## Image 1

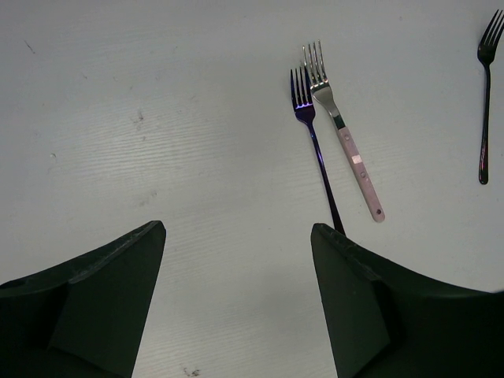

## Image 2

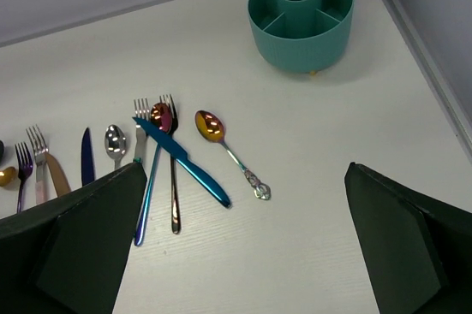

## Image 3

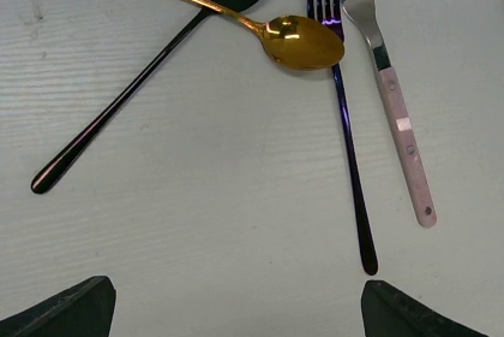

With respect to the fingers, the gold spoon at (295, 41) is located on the right.
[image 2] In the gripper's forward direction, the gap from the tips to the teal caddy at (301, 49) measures two hundred ninety-eight millimetres.
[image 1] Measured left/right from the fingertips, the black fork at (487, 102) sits three hundred millimetres right.
